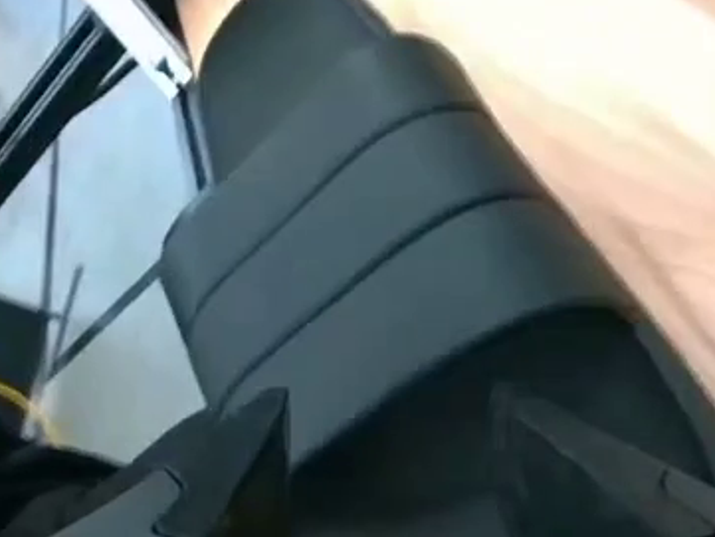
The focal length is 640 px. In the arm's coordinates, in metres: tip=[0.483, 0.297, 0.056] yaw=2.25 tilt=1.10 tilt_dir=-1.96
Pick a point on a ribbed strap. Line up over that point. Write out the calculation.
Ribbed strap: pixel (363, 240)
Where the gripper would land: (534, 469)
Offset right in the picture ≈ -0.007 m
Offset up in the picture ≈ 0.039 m
Picture right, in the arm's axes = (cos(yaw), sin(yaw)) = (cos(2.25), sin(2.25)) = (-0.628, 0.778)
Picture up, in the arm's axes = (-sin(yaw), cos(yaw)) = (-0.778, -0.628)
Move = offset right × picture right + offset up × picture up = -0.007 × (-0.628, 0.778) + 0.039 × (-0.778, -0.628) = (-0.026, -0.030) m
Goal = tip + move = (0.483, 0.297) + (-0.026, -0.030) = (0.457, 0.267) m
Distance to move = √((-0.026)² + (-0.030)²) = 0.040 m
Lined up before the move (within 0.02 m)? 0.040 ≥ 0.02, so no
